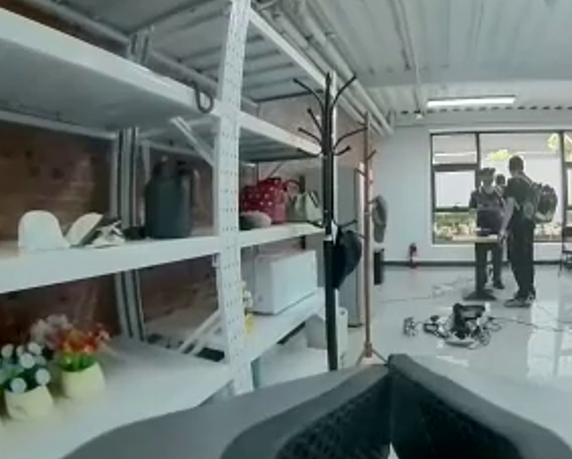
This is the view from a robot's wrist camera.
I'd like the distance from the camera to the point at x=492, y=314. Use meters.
2.51 m, roughly.

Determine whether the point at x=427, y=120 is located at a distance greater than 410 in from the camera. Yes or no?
no

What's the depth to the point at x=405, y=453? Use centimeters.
Roughly 9 cm.

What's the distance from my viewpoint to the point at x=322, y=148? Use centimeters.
Roughly 134 cm from the viewpoint.

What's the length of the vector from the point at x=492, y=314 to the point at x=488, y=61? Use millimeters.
Roughly 2949 mm.

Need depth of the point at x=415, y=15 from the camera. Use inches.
Approximately 88 in.

